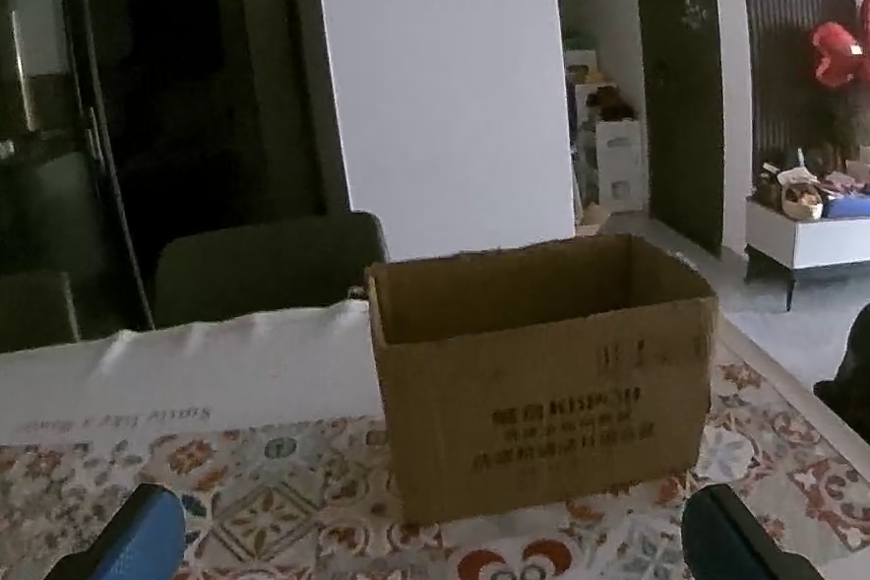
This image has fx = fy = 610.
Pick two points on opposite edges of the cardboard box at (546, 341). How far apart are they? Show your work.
Real size: about 20.6 cm
Edge pixels: (532, 245), (571, 501)
Apparent size = sqrt((571 - 532)^2 + (501 - 245)^2) = 259 px
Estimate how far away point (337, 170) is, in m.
1.496
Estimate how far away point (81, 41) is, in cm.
137.9
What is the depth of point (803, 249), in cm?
206.8
